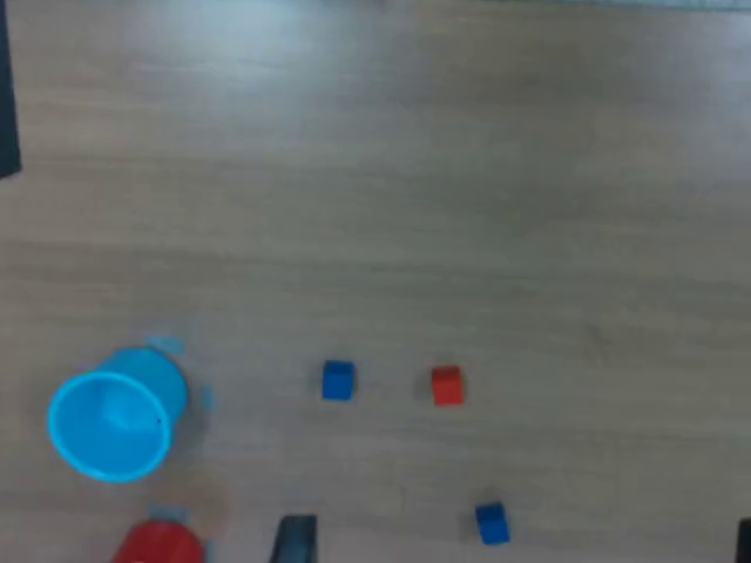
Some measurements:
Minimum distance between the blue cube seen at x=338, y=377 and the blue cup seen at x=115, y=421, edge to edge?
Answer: ~11.6 cm
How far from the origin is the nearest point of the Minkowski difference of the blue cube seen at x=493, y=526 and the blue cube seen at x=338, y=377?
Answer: ~16.8 cm
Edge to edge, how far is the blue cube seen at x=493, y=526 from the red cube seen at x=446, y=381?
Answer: ~12.0 cm
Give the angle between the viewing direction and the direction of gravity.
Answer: ~18 degrees
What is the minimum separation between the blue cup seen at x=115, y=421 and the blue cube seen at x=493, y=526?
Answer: ~27.8 cm
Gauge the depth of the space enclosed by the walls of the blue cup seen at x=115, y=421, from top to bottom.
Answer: ~7.1 cm
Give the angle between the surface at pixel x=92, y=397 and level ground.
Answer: ~78 degrees
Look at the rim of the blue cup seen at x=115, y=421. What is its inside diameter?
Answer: ~9.0 cm
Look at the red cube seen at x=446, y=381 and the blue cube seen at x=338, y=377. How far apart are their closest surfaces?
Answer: ~6.7 cm
